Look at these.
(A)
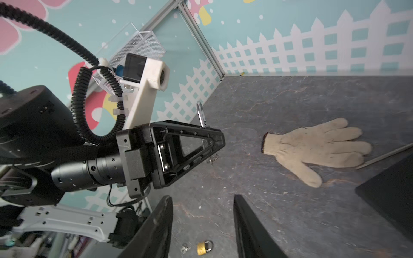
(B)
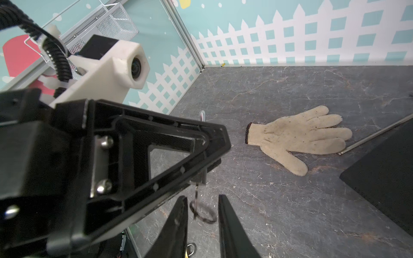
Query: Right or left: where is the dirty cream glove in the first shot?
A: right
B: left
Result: A: right
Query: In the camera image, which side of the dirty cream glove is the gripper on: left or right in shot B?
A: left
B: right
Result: A: left
